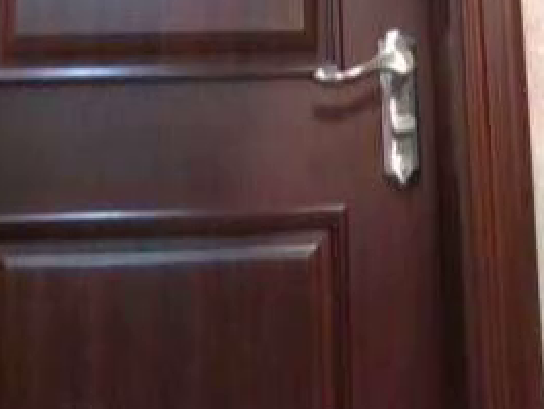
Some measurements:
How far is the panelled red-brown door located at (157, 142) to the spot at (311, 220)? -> about 0.199 metres
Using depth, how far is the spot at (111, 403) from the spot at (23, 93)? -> about 0.301 metres
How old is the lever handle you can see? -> Can't tell from the photo.
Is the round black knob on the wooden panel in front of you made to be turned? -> There's no round black knob; it has a silvery lever handle.
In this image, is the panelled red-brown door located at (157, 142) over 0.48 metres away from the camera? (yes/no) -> yes
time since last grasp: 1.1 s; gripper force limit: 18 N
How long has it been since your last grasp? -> It has been 1.1 s since my last grasp.
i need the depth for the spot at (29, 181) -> about 0.823 metres
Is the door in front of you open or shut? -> It looks shut.
